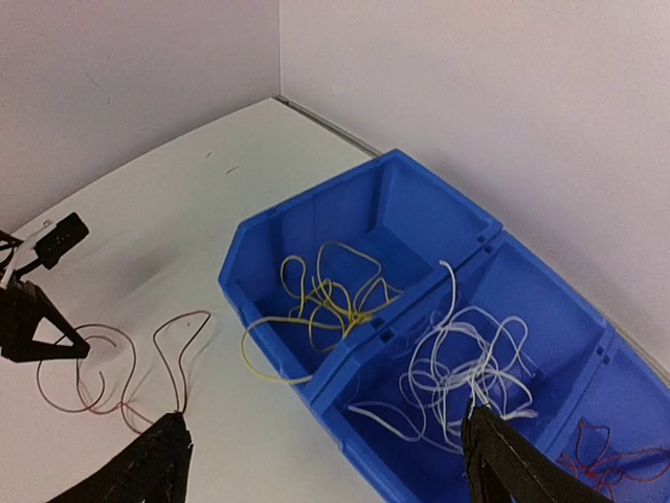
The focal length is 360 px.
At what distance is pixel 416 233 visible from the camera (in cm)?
42.5

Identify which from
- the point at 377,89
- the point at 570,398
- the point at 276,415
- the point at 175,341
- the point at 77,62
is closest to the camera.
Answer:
the point at 570,398

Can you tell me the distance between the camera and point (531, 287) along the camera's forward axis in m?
0.313

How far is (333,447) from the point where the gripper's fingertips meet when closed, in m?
0.241

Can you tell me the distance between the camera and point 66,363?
1.053 ft

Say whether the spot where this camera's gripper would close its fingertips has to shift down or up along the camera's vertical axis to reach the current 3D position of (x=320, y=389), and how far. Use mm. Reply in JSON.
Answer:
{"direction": "down", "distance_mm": 52}

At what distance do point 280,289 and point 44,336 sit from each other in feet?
0.996

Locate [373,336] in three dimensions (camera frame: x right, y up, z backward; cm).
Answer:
(3.2, -6.0, -25.0)

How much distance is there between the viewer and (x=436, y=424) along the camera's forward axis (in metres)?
0.309

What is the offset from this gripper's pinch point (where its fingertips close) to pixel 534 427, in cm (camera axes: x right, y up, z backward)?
(16.4, -8.6, -13.7)

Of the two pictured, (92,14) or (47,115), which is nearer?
(92,14)

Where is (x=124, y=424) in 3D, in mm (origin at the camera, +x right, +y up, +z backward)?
(-203, -172, -291)

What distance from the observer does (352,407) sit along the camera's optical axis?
1.007 ft

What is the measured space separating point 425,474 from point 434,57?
19.47 inches

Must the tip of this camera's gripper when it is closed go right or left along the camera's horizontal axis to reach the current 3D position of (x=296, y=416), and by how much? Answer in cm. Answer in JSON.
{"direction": "left", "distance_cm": 2.9}

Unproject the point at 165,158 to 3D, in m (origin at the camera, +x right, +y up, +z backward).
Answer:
(-0.270, 0.156, -0.547)

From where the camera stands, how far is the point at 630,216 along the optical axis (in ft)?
1.079

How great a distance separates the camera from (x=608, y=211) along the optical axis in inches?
13.82

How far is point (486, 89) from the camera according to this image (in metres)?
0.401

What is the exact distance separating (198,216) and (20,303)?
27.9 cm

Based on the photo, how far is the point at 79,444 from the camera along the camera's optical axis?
269 millimetres

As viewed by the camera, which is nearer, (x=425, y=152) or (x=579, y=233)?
(x=579, y=233)

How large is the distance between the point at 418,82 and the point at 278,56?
0.331m

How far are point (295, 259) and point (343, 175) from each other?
0.338ft

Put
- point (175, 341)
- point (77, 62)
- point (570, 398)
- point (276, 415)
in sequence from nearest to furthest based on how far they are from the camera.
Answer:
point (570, 398) < point (276, 415) < point (175, 341) < point (77, 62)

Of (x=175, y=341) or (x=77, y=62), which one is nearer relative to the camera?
(x=175, y=341)

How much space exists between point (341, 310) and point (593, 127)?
0.361m
